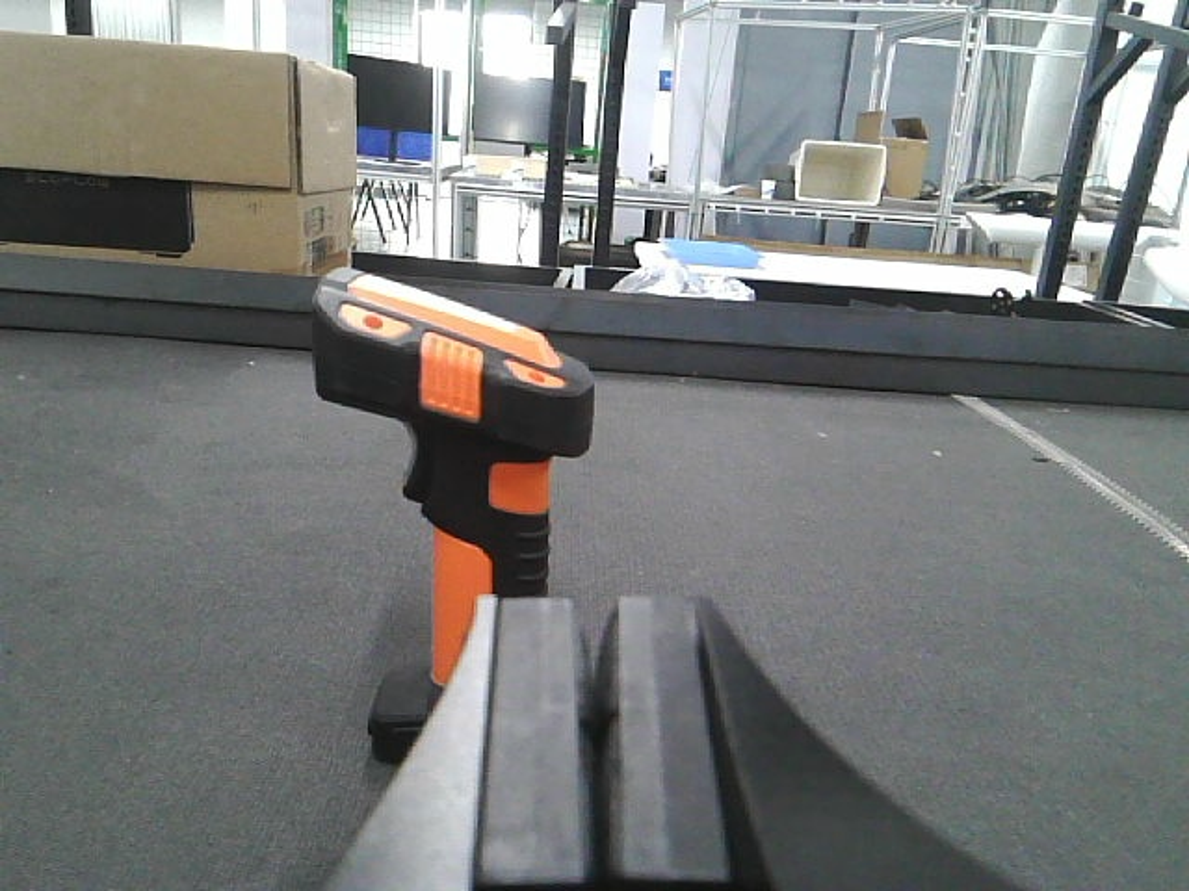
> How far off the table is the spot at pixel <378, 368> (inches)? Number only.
6.3
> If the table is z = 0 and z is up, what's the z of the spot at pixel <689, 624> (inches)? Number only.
7.3
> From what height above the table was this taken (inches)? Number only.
9.5
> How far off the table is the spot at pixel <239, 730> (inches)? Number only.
0.0
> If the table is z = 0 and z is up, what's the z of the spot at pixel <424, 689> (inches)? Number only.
0.8
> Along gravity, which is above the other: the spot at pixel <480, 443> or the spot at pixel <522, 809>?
spot at pixel <522, 809>
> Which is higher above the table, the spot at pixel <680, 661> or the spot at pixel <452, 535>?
spot at pixel <680, 661>
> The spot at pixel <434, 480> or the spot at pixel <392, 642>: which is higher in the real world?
spot at pixel <434, 480>
